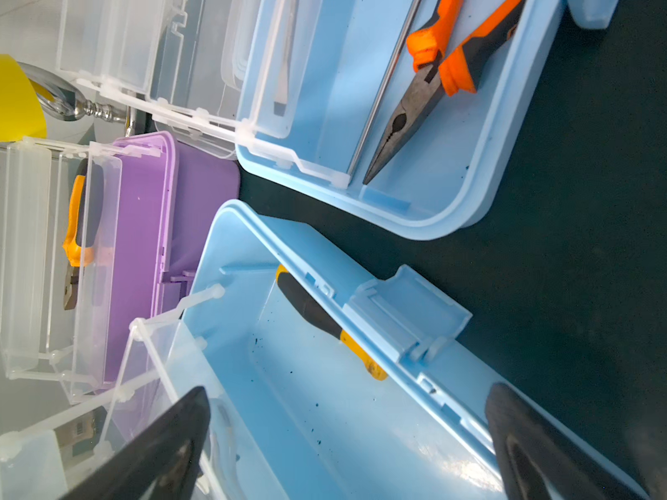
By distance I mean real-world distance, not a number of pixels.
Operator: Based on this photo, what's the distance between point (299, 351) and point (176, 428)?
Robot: 6.3 inches.
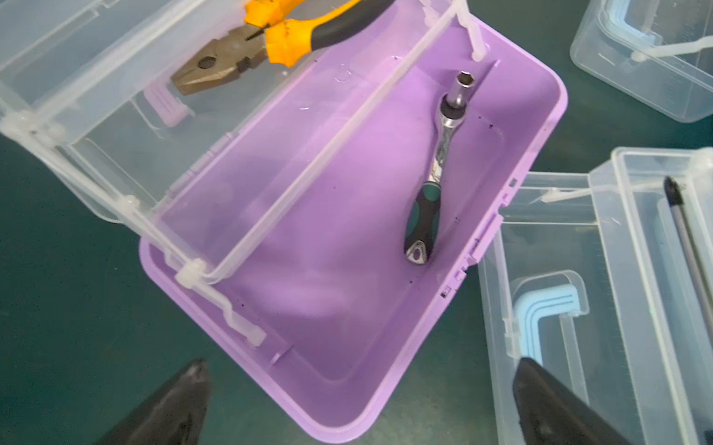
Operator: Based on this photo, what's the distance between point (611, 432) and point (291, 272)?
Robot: 7.9 inches.
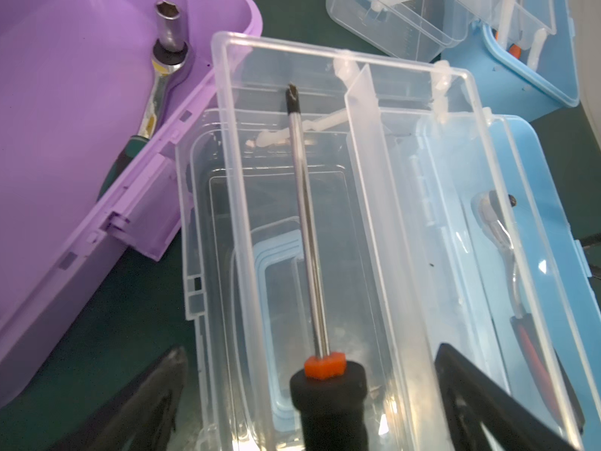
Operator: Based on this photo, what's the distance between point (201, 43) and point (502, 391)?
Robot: 9.9 inches.
